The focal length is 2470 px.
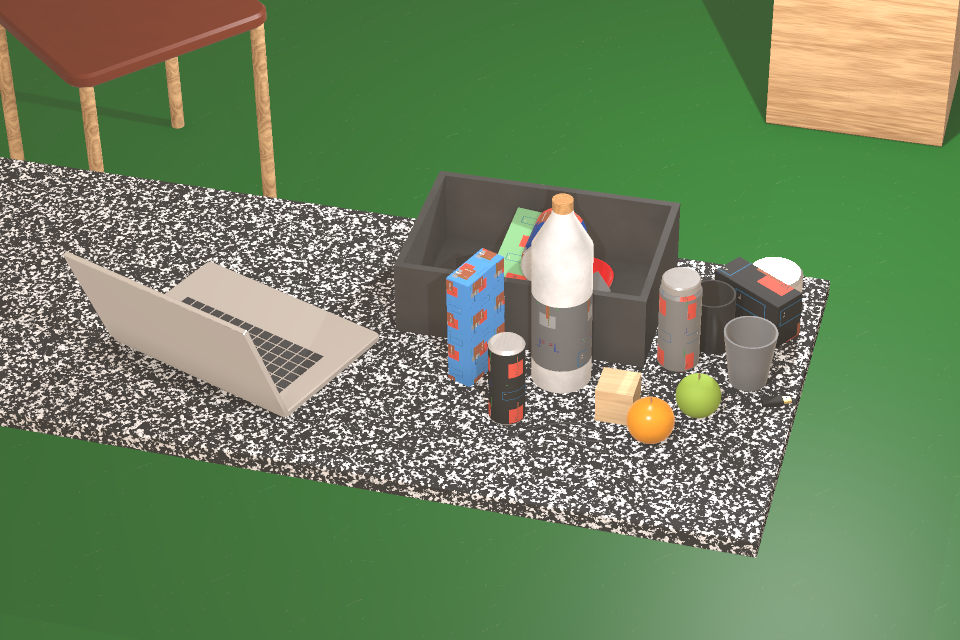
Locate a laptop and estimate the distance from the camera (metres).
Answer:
[222, 348], 3.471 metres

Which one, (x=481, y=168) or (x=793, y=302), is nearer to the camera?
(x=793, y=302)

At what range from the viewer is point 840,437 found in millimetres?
4494

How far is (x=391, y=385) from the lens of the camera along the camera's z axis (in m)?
3.609

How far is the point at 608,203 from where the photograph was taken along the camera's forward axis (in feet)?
12.413

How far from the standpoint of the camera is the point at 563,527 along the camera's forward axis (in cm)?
430.9

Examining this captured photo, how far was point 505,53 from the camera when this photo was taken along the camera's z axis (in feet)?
18.329

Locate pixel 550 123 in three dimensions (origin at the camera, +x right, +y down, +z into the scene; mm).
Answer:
(153, -426, 5350)

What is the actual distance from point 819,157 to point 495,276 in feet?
6.045

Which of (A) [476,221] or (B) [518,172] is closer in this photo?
(A) [476,221]

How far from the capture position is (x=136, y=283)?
347.4 centimetres

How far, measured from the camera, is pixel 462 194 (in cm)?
384.4

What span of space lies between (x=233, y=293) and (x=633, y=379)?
2.161 ft

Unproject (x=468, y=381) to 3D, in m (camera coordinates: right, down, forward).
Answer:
(-0.017, 0.090, 3.596)

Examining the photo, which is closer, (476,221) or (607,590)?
(476,221)

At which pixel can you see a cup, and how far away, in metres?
(749, 351), 3.529 metres

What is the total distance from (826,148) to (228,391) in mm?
2049

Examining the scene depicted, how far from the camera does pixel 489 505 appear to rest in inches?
134.69

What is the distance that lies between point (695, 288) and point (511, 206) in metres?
0.416
